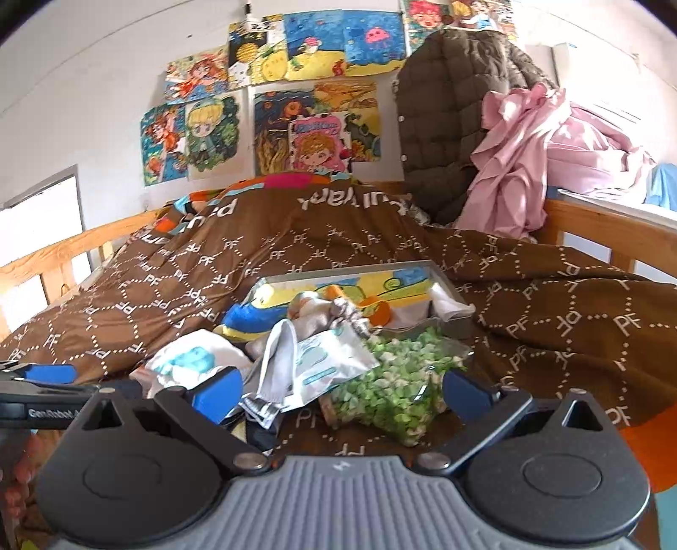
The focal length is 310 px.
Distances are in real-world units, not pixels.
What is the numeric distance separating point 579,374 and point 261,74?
1418 millimetres

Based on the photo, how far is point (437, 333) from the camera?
0.35 m

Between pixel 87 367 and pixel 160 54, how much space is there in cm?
148.7

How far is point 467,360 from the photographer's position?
29.3 cm

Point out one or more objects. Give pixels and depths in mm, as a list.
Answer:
- wall (296, 85): 1086 mm
- shallow tray (351, 274): 637 mm
- brown quilted jacket (449, 114): 758 mm
- white wipe packet (326, 364): 291 mm

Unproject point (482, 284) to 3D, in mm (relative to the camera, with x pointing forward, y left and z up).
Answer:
(474, -227, 14)

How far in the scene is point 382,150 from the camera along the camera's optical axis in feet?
3.94

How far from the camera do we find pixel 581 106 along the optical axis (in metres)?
0.49

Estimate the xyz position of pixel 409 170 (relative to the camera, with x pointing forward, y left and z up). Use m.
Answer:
(0.955, -0.219, 0.403)

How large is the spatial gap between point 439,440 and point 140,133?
1.61m

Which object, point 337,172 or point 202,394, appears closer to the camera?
point 202,394

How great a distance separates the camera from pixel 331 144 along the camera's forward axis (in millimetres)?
1182

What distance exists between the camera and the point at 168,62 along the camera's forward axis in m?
0.99

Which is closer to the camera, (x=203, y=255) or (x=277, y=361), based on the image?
(x=277, y=361)

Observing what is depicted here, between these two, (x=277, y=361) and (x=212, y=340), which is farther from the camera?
(x=212, y=340)

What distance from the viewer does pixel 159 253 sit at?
694 millimetres

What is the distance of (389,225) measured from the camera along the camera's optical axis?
0.74 m

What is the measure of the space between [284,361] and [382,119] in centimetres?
119.0
